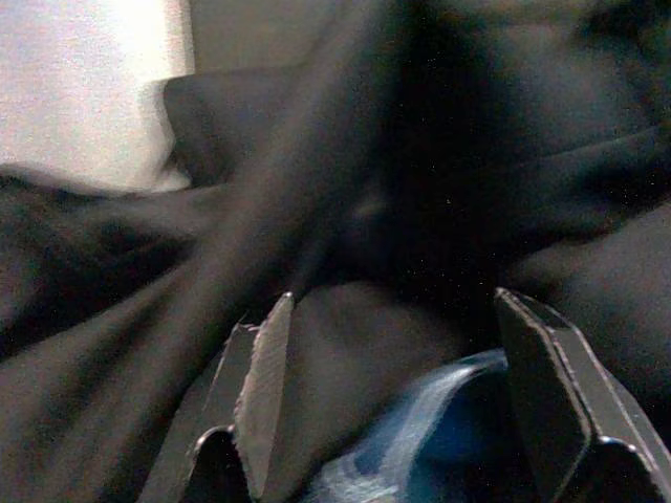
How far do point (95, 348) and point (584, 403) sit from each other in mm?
101

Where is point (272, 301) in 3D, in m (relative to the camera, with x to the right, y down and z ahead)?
(-0.014, 0.011, 0.090)

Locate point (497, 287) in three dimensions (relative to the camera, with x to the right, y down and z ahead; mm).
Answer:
(43, 10, 116)

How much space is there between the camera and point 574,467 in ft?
0.224

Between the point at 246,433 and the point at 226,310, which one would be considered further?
the point at 226,310

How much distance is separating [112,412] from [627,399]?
9.5 centimetres

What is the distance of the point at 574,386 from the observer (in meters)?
0.074

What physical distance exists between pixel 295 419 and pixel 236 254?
0.042 meters

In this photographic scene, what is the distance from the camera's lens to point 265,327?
0.274 ft

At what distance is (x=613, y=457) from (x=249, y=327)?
6.5 cm

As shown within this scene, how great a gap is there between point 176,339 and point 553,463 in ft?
0.247

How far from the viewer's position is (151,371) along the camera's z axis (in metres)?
0.086

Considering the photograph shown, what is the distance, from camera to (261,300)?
0.312 ft

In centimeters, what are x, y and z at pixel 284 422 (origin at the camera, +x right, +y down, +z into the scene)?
(-1.3, 4.1, 10.2)

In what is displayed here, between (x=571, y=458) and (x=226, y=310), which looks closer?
(x=571, y=458)

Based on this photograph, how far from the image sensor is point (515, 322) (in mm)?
91

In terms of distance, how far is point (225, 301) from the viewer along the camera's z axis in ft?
0.312

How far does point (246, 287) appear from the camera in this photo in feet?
0.324

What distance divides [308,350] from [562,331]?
0.200 feet

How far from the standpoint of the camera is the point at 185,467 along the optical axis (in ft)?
0.200
